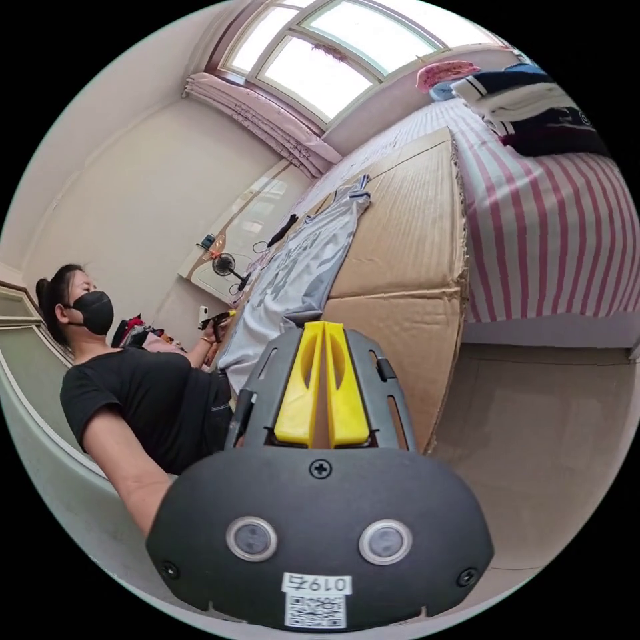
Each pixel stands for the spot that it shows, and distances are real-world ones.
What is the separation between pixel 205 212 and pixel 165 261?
2.430 ft

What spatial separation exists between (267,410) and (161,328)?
2432 millimetres

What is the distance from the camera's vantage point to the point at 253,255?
2012 millimetres

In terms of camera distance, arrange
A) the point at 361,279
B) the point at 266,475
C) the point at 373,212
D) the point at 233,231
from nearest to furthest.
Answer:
the point at 266,475 < the point at 361,279 < the point at 373,212 < the point at 233,231

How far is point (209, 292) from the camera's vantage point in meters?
1.816

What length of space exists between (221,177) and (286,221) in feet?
3.918

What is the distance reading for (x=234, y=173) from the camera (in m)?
1.817

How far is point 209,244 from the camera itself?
1.767 m

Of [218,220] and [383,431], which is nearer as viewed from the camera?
[383,431]

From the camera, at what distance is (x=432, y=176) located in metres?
0.271

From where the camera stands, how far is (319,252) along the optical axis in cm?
49.1

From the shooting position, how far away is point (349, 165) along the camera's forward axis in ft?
4.294

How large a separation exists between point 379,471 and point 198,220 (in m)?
2.577

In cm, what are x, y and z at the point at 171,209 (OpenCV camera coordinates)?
(-178.5, -137.7, 151.3)

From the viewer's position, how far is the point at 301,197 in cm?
218.8

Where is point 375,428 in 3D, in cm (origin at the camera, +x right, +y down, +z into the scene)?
(1.9, 3.7, 6.1)

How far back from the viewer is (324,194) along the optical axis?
1.258 metres

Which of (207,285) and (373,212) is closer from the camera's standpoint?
(373,212)

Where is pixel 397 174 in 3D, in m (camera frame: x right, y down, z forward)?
(0.211, -0.426, 0.402)

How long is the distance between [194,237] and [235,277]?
760mm

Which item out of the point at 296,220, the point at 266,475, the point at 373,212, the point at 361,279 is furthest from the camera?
the point at 296,220

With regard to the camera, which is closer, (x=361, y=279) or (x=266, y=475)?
(x=266, y=475)

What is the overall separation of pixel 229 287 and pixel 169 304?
30.08 inches
